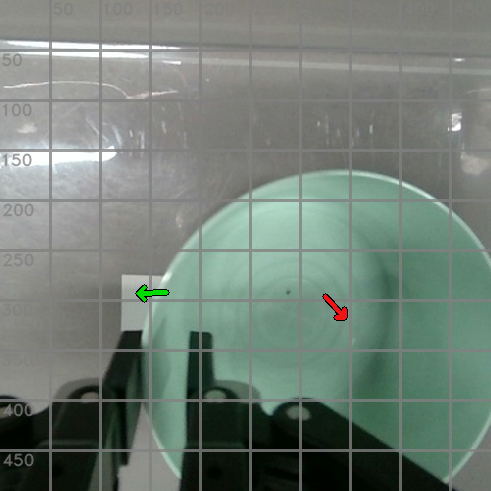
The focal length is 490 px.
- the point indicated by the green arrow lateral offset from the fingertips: Left by 13mm
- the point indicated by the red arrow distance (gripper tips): 84mm
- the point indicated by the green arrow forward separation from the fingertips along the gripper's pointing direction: 42mm
